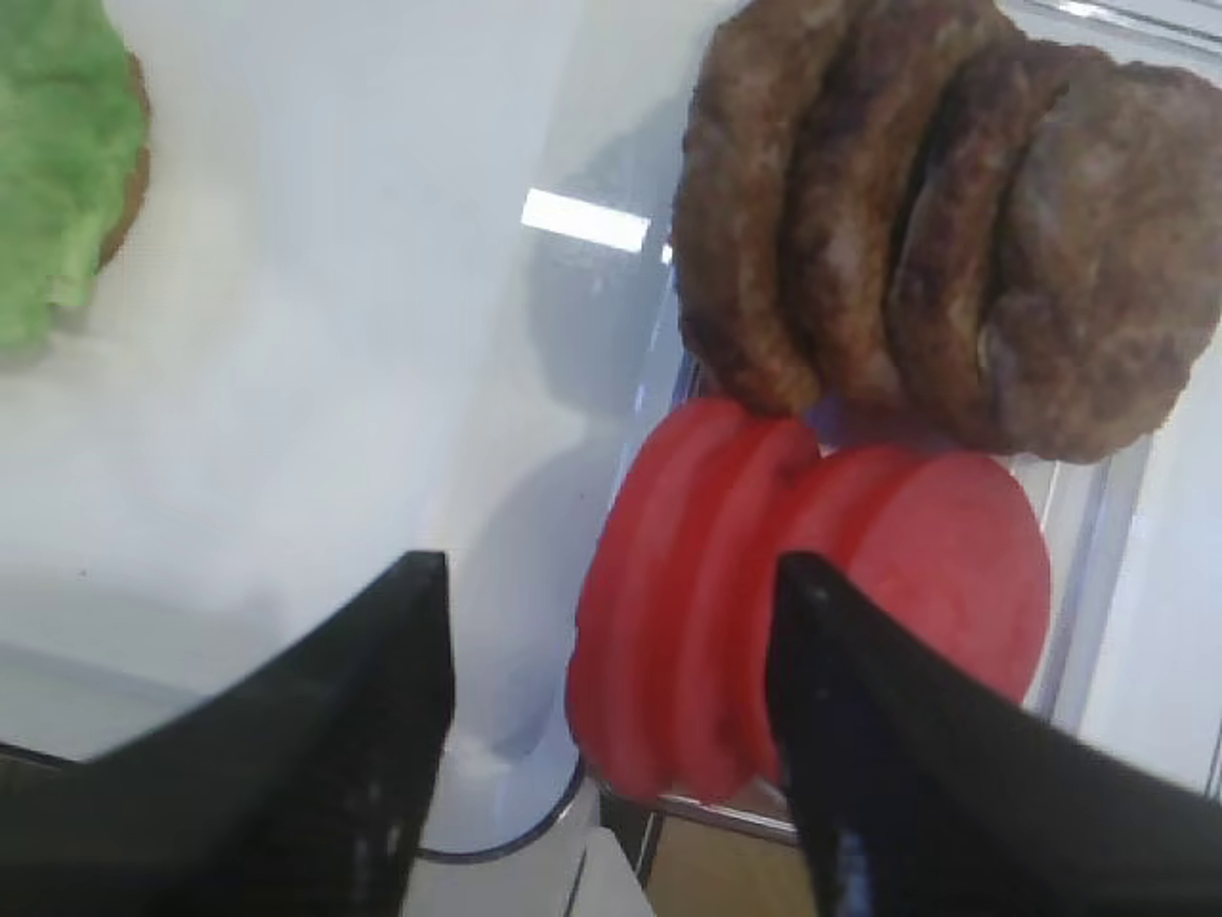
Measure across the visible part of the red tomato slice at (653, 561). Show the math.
Actual size ≈ 7.3 cm
Opposite edges: (607, 780), (686, 405)
Size in the image = sqrt((686 - 607)^2 + (780 - 405)^2) = 383 px
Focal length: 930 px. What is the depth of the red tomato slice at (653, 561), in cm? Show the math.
Distance = focal length * actual size / size in the image = 930 * 7.3 / 383 = 17.7 cm
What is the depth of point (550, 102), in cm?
24.4
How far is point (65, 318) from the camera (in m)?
0.237
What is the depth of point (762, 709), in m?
0.189
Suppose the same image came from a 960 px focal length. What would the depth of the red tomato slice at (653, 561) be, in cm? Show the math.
Distance = focal length * actual size / size in the image = 960 * 7.3 / 383 = 18.3 cm
